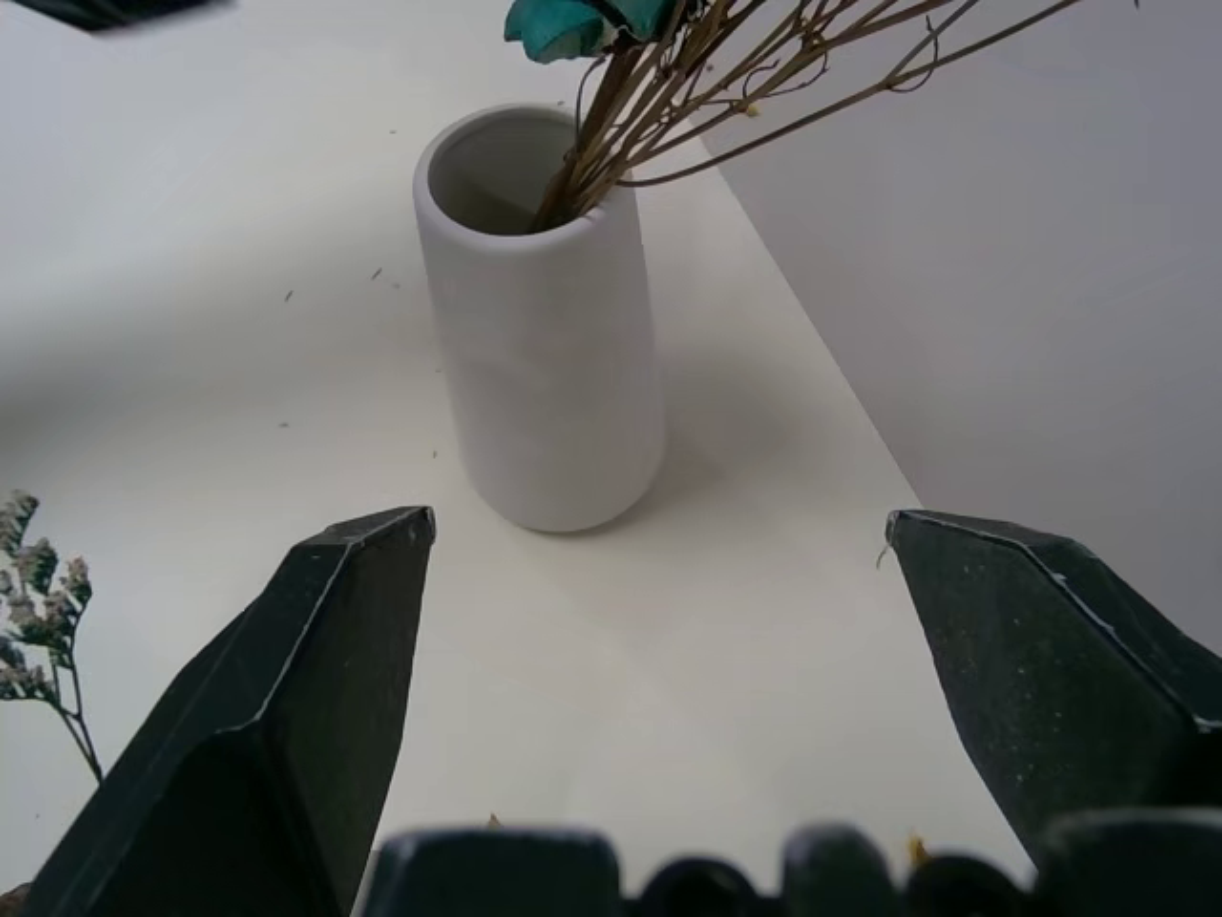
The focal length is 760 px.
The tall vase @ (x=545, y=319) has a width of 63 millimeters.
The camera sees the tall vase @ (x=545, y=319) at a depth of 205 millimeters.
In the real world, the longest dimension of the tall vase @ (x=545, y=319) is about 147 millimeters.
